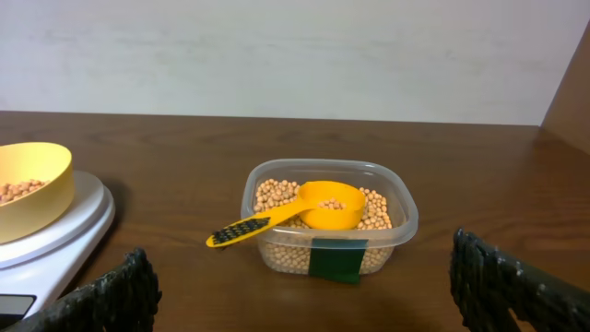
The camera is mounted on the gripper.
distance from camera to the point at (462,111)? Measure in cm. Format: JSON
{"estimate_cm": 62.1}
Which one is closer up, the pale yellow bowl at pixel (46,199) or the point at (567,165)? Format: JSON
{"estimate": "pale yellow bowl at pixel (46,199)"}
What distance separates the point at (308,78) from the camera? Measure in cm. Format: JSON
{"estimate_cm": 58.0}
